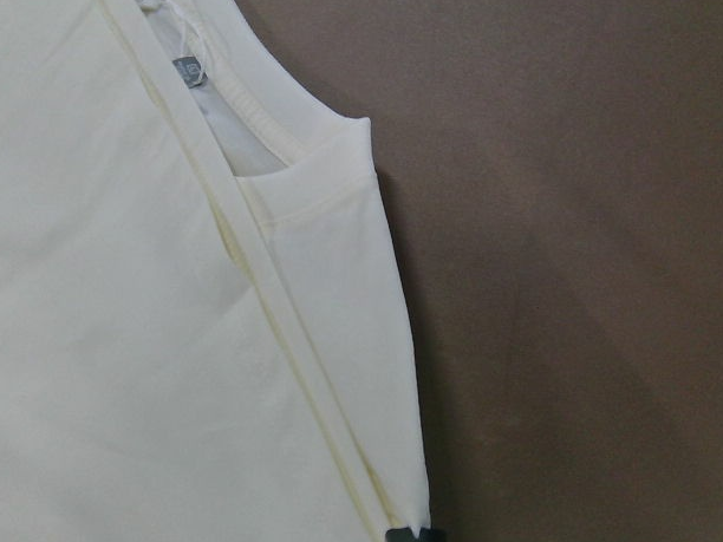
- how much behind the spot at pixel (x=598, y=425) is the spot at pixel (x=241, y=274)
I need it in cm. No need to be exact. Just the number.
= 4
